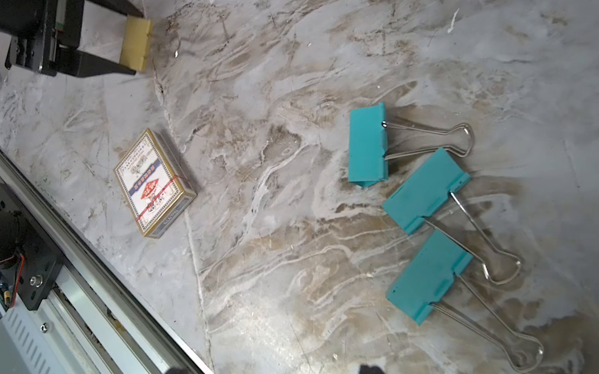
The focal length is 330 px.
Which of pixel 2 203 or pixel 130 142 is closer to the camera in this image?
pixel 130 142

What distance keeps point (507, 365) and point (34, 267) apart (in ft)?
1.500

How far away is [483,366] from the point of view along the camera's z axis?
193 mm

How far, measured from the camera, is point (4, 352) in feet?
1.159

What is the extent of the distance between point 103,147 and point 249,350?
0.920ft

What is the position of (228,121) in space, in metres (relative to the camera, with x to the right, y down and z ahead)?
(-0.068, -0.057, 0.305)

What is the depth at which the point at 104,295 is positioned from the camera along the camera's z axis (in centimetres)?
31.7

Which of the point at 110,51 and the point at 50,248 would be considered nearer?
the point at 50,248

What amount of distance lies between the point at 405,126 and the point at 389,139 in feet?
0.054

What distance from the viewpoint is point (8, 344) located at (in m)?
0.354

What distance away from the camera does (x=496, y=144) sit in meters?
0.217

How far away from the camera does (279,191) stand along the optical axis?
268mm

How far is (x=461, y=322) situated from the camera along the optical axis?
197 millimetres

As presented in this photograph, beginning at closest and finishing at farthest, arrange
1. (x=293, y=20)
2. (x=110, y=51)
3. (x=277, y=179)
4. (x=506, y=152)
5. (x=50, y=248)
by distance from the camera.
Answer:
(x=506, y=152) → (x=277, y=179) → (x=293, y=20) → (x=50, y=248) → (x=110, y=51)

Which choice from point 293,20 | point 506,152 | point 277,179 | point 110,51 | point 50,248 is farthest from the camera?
point 110,51

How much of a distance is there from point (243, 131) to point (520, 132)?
0.205 meters

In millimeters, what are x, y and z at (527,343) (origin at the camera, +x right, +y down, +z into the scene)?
(125, 81, 189)

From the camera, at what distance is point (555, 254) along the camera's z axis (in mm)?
194

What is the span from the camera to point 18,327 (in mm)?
352

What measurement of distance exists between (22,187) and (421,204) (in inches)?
19.57

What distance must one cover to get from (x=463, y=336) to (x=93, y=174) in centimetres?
39.1

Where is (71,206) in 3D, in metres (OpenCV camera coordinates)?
(-0.275, 0.022, 0.370)

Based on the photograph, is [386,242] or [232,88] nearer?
[386,242]
